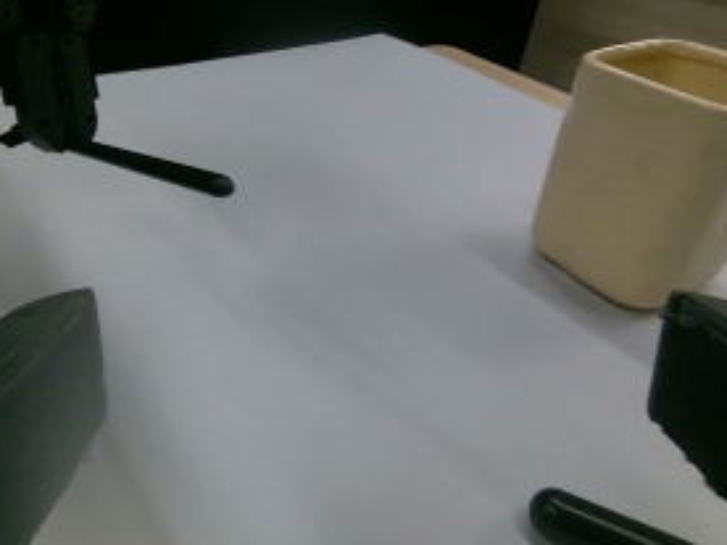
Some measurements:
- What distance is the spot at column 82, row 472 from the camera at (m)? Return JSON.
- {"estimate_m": 0.200}
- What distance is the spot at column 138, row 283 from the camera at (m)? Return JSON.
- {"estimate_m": 0.286}
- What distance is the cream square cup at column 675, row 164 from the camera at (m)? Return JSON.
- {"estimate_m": 0.247}
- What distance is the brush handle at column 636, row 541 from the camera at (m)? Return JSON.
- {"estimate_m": 0.185}
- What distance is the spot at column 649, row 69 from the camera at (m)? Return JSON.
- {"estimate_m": 0.307}
